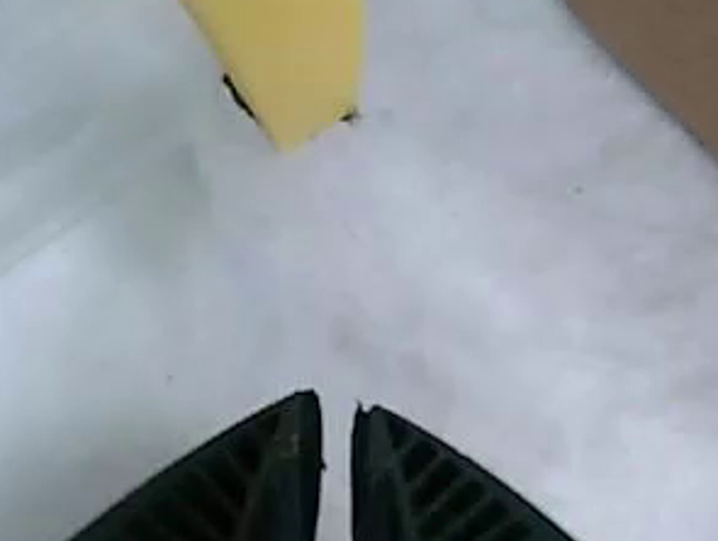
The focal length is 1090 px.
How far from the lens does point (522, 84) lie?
181 millimetres

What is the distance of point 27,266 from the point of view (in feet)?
0.547

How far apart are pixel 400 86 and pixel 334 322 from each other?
1.63 inches

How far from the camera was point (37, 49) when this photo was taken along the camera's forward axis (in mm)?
178

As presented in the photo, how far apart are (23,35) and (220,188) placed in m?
0.041

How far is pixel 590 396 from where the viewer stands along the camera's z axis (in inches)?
6.35

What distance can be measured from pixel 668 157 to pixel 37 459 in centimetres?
10.8

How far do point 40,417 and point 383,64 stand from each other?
7.7 centimetres

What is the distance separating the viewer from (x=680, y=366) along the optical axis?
16.3 cm

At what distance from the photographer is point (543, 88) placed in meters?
0.181

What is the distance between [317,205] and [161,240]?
24 mm

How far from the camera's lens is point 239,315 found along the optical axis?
0.543 feet

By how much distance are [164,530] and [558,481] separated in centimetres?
6.6

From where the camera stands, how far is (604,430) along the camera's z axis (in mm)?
159

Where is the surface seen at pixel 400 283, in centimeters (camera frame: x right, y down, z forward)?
(0.6, 0.2, 16.8)

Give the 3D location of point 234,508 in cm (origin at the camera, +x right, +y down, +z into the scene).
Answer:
(-1.3, 2.6, 11.9)

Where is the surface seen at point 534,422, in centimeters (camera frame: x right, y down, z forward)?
(2.6, 2.2, 16.0)

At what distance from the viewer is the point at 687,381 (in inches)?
6.39
